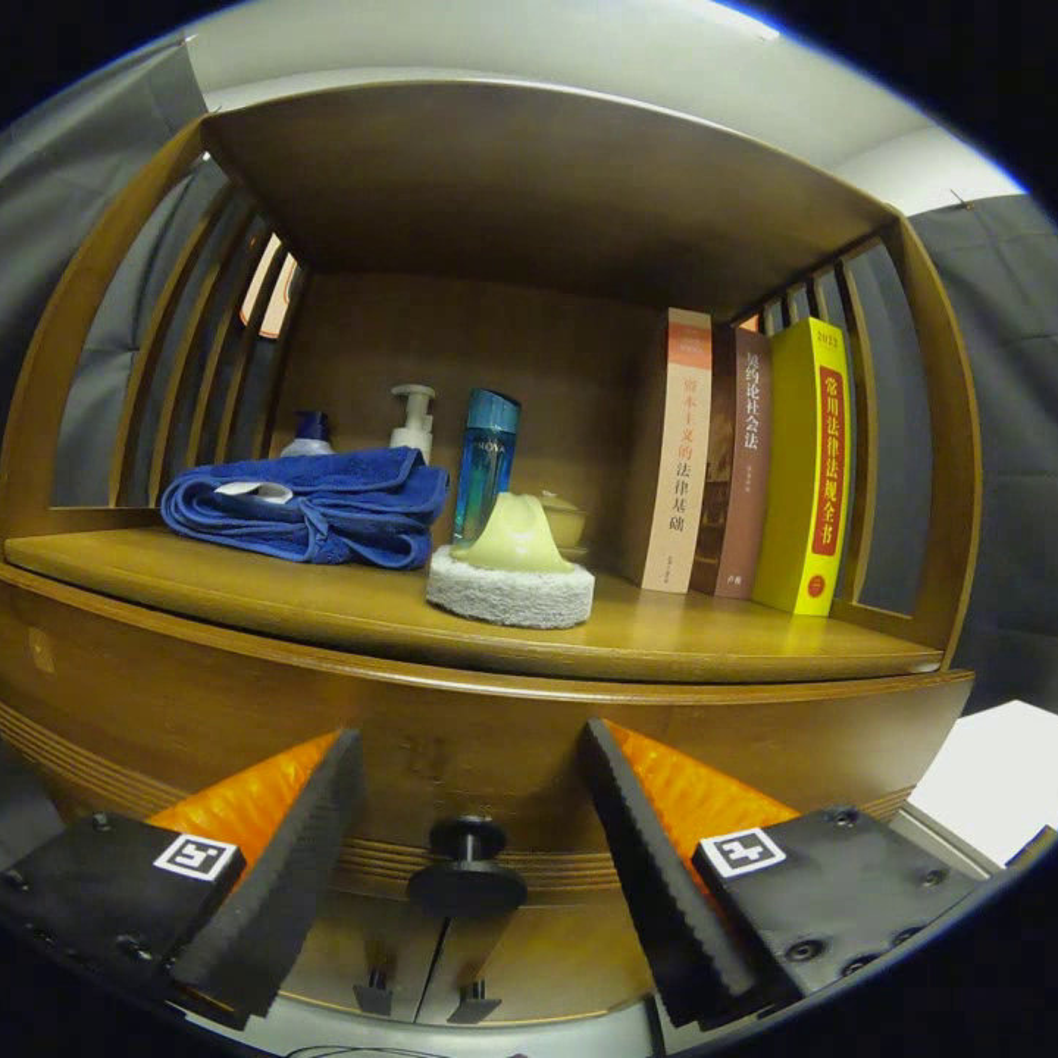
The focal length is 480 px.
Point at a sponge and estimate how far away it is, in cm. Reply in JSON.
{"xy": [506, 597], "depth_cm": 20.7}
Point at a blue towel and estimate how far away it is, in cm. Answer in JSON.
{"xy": [362, 509], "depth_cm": 30.9}
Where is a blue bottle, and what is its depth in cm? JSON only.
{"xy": [492, 420], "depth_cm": 48.5}
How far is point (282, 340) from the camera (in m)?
0.517
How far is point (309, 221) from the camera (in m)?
0.398
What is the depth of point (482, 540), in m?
0.226
